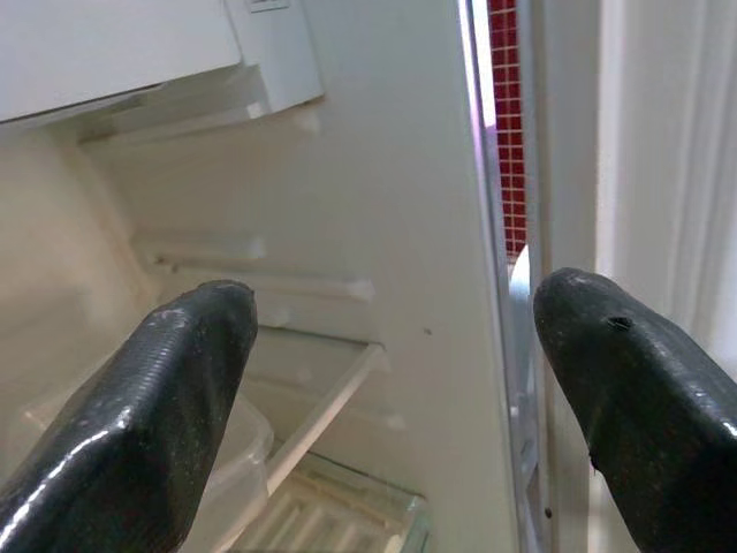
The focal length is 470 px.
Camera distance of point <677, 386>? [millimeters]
62 mm.
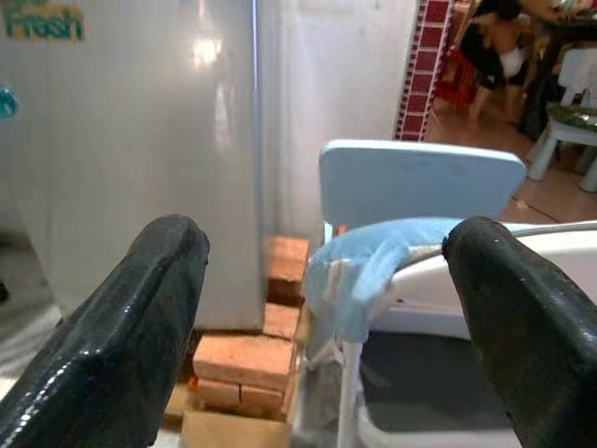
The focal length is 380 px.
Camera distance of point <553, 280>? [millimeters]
69 mm.
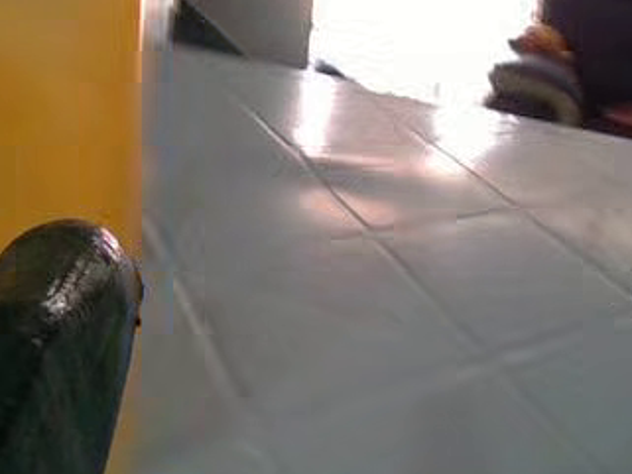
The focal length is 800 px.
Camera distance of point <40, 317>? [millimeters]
73 mm.
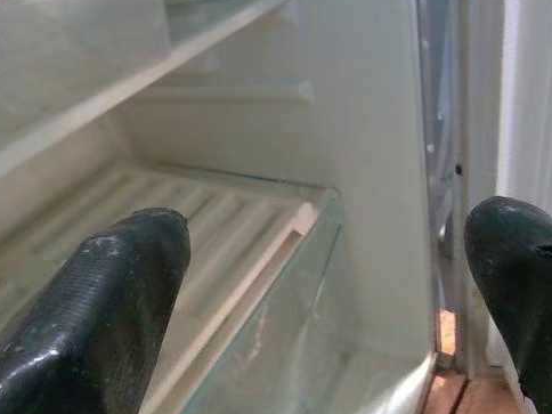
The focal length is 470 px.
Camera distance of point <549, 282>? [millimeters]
70 mm.
